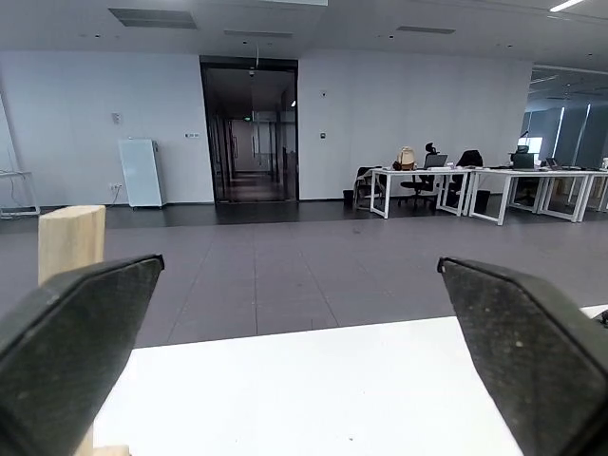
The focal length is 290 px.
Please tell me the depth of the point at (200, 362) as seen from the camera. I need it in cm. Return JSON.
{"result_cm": 37.3}

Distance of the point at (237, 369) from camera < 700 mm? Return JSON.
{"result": true}

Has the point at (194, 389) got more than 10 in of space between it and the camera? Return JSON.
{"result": true}

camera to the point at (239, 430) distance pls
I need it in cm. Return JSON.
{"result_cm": 28.9}

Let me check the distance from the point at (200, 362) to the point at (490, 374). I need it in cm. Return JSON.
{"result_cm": 37.0}

